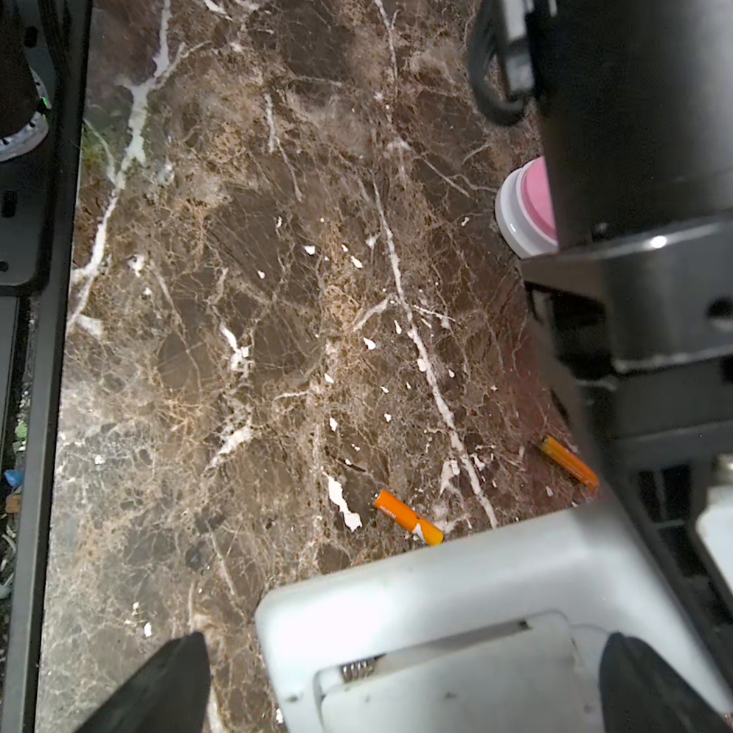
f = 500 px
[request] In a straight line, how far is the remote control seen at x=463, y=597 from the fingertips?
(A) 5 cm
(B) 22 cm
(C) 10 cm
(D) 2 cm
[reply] D
